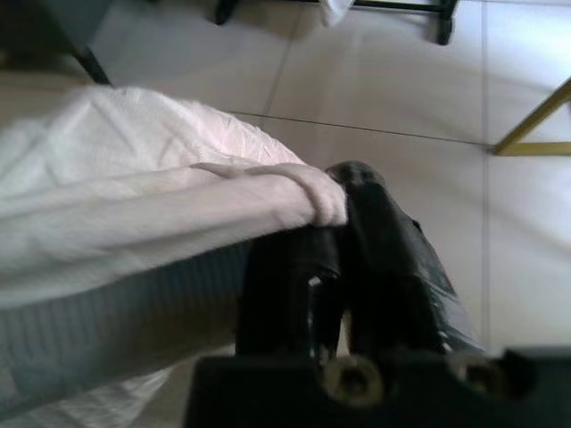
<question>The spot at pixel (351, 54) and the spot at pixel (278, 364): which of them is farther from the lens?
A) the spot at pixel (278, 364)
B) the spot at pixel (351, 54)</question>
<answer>B)</answer>
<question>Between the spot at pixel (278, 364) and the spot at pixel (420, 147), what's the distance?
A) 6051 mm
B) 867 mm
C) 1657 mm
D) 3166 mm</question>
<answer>B)</answer>
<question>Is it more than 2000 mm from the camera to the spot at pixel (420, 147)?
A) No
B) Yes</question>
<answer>A)</answer>
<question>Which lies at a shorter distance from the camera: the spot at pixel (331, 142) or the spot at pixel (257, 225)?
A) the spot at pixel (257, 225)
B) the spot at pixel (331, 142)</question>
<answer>A)</answer>
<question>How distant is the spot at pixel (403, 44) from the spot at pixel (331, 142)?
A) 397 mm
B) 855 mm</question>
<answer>A)</answer>
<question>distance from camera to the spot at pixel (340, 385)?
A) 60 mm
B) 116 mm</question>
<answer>A)</answer>
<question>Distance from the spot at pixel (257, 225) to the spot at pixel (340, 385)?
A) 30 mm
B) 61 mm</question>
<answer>A)</answer>
